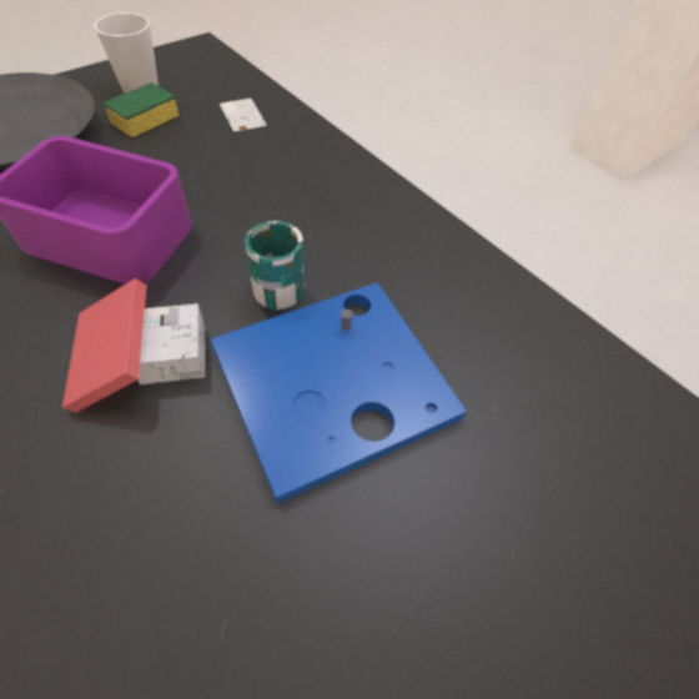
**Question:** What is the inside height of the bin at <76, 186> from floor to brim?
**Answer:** 2.9 inches.

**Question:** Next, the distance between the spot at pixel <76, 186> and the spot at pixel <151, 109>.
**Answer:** 7.3 inches.

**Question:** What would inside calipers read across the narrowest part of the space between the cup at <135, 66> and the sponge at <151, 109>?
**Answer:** 0.8 inches.

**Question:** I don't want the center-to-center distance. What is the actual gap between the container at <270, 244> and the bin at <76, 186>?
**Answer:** 4.7 inches.

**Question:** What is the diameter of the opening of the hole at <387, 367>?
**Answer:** 0.5 inches.

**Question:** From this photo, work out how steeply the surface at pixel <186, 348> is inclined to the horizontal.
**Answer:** 0 degrees.

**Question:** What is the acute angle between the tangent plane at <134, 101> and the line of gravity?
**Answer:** 90 degrees.

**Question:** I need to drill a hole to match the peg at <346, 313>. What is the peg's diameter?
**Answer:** 0.5 inches.

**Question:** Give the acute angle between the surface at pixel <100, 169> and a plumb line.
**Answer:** 0 degrees.

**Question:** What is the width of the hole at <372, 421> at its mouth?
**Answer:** 1.7 inches.

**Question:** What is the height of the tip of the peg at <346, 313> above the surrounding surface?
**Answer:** 0.9 inches.

